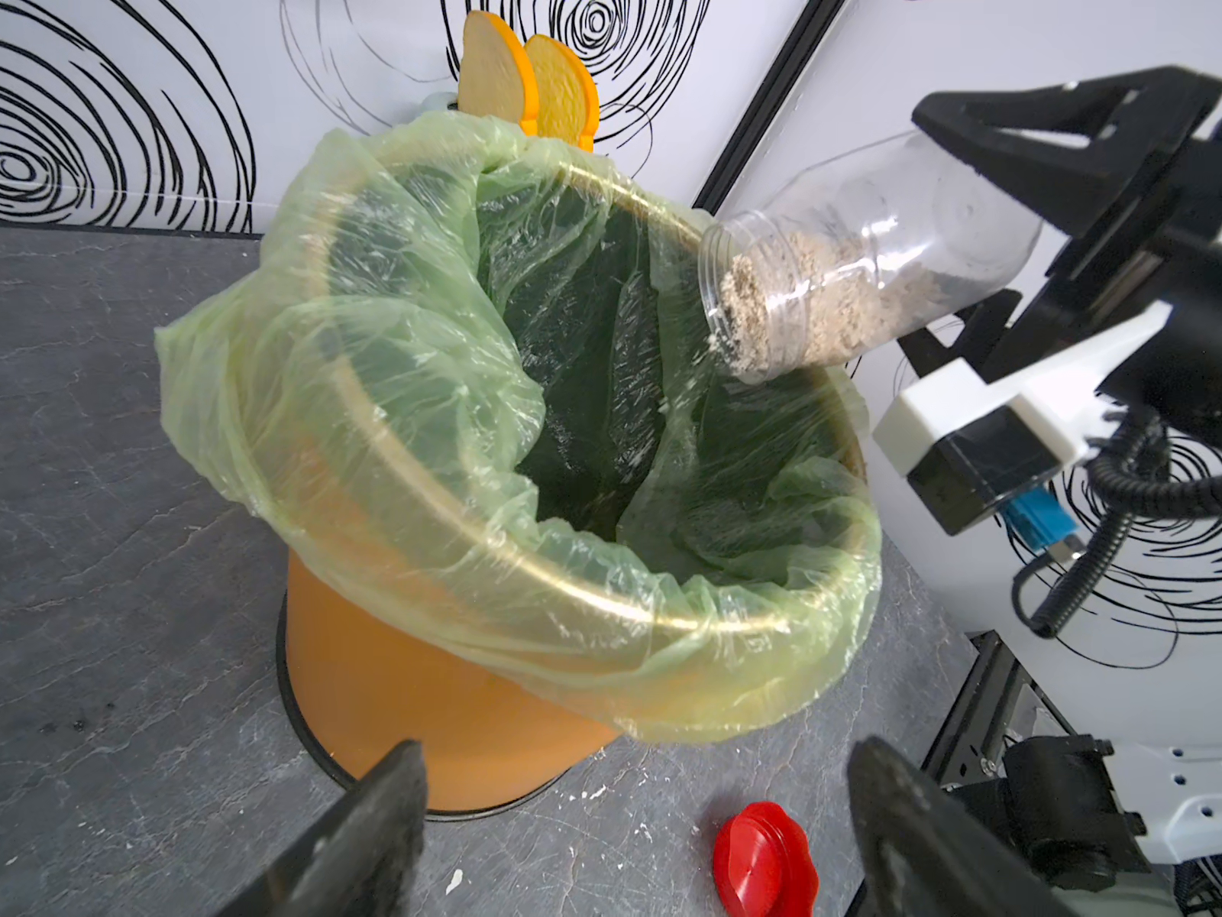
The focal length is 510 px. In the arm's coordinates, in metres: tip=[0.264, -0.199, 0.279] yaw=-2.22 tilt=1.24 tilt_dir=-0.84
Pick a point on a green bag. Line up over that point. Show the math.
Green bag: pixel (353, 380)
Going straight down, the gripper lands at: (391, 878)
Offset right in the picture: about -0.070 m
Offset up in the picture: about 0.066 m
Picture right, in the arm's axes = (cos(yaw), sin(yaw)) = (cos(-2.22), sin(-2.22)) = (-0.605, -0.797)
Picture up, in the arm's axes = (-sin(yaw), cos(yaw)) = (0.797, -0.605)
Move = offset right * picture right + offset up * picture up = -0.070 * (-0.605, -0.797) + 0.066 * (0.797, -0.605) = (0.095, 0.016) m
New position = tip + move = (0.264, -0.199) + (0.095, 0.016) = (0.359, -0.183) m
Distance to move = sqrt(0.095^2 + 0.016^2) = 0.096 m
Lined up to begin with (within 0.02 m)? 0.096 >= 0.02, so no
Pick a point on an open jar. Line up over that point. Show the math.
Open jar: pixel (874, 254)
Going straight down, the gripper lands at: (391, 878)
Offset right in the picture: about 0.080 m
Offset up in the picture: about 0.166 m
Picture right, in the arm's axes = (cos(yaw), sin(yaw)) = (cos(-2.22), sin(-2.22)) = (-0.605, -0.797)
Picture up, in the arm's axes = (-sin(yaw), cos(yaw)) = (0.797, -0.605)
Move = offset right * picture right + offset up * picture up = 0.080 * (-0.605, -0.797) + 0.166 * (0.797, -0.605) = (0.084, -0.164) m
New position = tip + move = (0.264, -0.199) + (0.084, -0.164) = (0.348, -0.363) m
Distance to move = sqrt(0.084^2 + (-0.164)^2) = 0.184 m
Lined up to begin with (within 0.02 m)? 0.184 >= 0.02, so no
